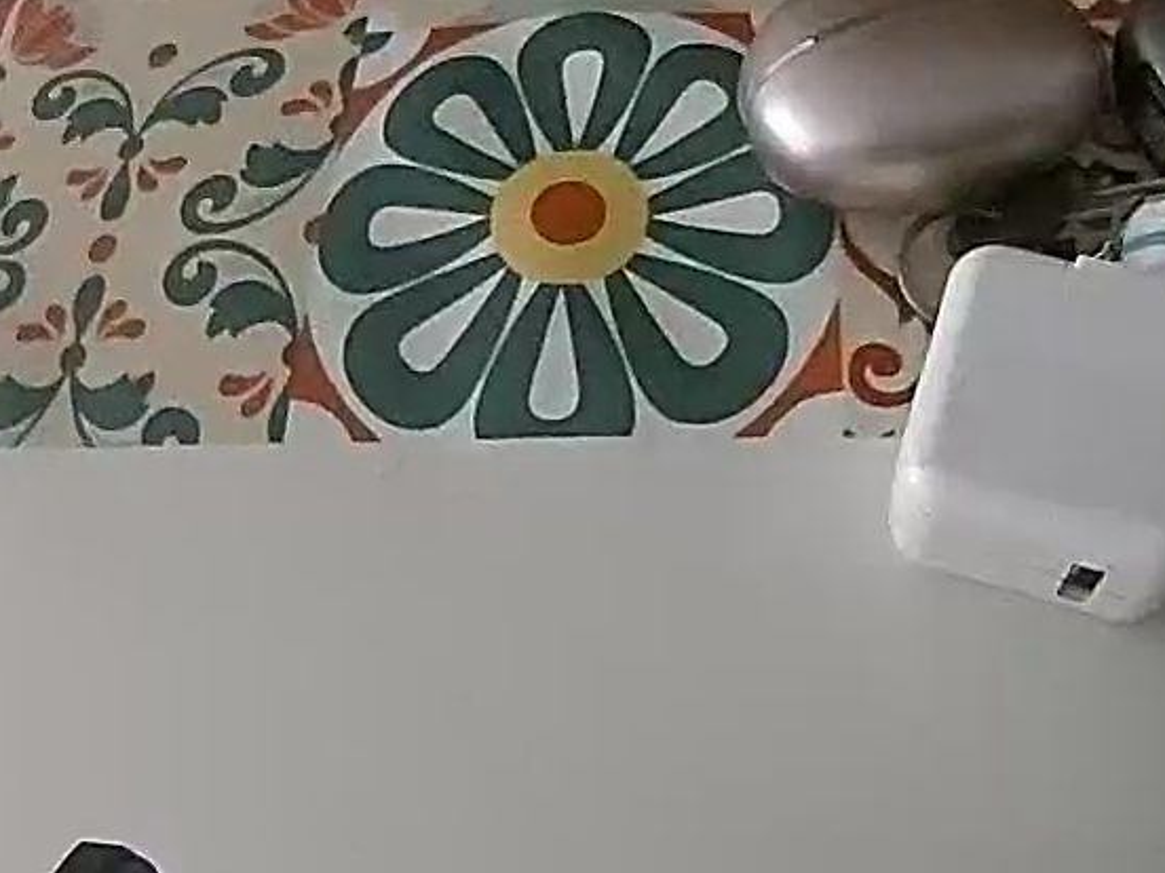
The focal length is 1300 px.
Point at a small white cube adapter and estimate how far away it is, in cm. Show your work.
Pixel: (1066, 410)
Endpoints: (1022, 591), (1115, 262)
Size in pixels = sqrt((1115 - 1022)^2 + (591 - 262)^2) = 342 px
True size ≈ 4.9 cm
Distance from the camera = focal length * true size / size in pixels = 1300 * 4.9 / 342 = 18.6 cm
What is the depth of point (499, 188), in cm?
22.4
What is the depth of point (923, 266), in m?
0.213
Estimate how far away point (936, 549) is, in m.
0.180
